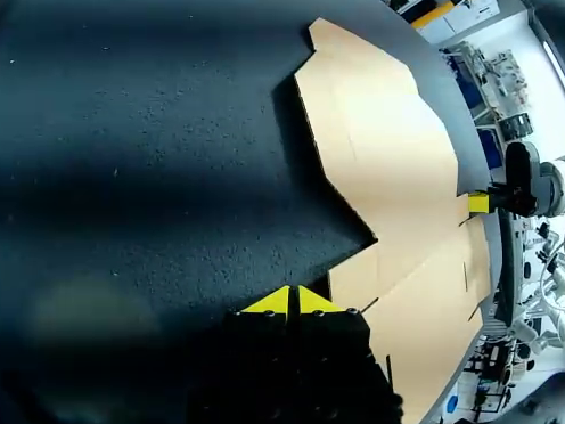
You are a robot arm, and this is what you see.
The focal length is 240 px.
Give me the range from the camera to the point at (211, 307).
around 3.4 inches
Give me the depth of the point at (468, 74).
around 106.4 inches
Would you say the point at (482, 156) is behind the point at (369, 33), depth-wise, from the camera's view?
yes
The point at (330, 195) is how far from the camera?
around 5.0 inches
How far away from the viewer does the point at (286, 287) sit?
around 4.0 inches
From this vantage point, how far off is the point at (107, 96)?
around 2.9 inches
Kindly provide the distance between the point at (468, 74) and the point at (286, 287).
around 187.4 inches
